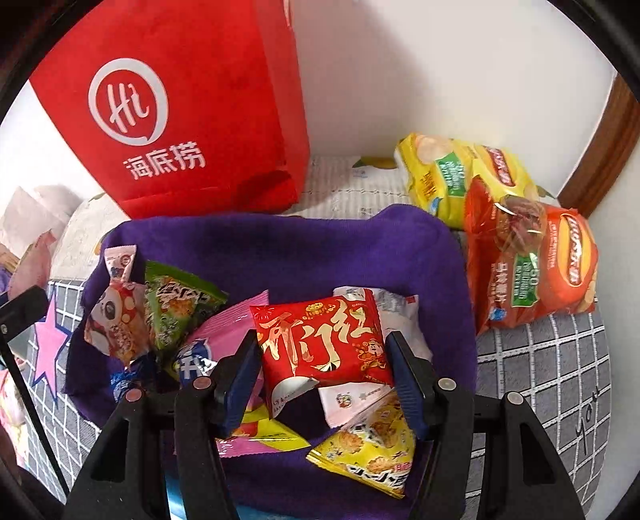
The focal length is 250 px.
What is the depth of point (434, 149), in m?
0.20
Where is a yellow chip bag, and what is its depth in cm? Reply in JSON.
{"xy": [372, 450], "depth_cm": 10.3}
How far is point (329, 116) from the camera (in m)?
0.24
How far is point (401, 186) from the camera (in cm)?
25.1
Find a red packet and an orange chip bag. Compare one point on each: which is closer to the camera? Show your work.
Red packet: at (327, 342), depth ≈ 10.0 cm
Orange chip bag: at (532, 262), depth ≈ 14.0 cm
Depths: 10.0 < 14.0
Closer: red packet
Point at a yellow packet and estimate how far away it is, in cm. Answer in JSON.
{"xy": [261, 434], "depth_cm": 12.0}
